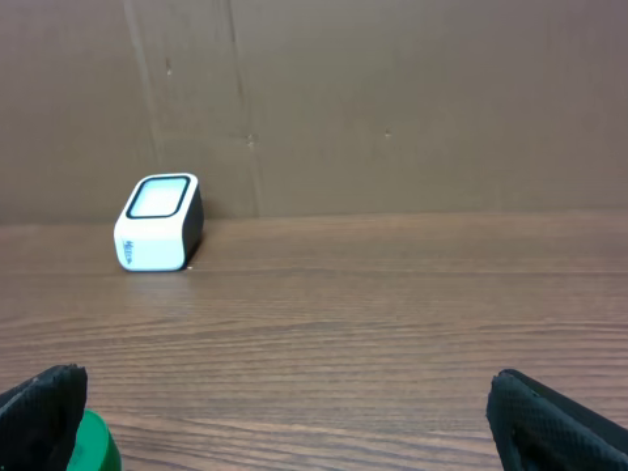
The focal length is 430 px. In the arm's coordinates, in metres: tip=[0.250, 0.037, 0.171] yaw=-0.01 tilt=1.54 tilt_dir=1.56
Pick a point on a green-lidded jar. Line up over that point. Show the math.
Green-lidded jar: at (92, 452)
Going straight down, the gripper lands: below the picture
Gap right in the picture ≈ -0.105 m
Gap up in the picture ≈ 0.064 m
Picture right, in the arm's axes = (cos(yaw), sin(yaw)) = (cos(-0.01), sin(-0.01)) = (1.000, -0.010)
Picture up, in the arm's axes = (-sin(yaw), cos(yaw)) = (0.010, 1.000)
Move = gap right × picture right + gap up × picture up = -0.105 × (1.000, -0.010) + 0.064 × (0.010, 1.000) = (-0.104, 0.065) m
Goal = tip + move = (0.250, 0.037) + (-0.104, 0.065) = (0.146, 0.102) m
Distance to move = √((-0.104)² + 0.065²) = 0.123 m
Lined up already (within 0.02 m)? 0.123 ≥ 0.02, so no
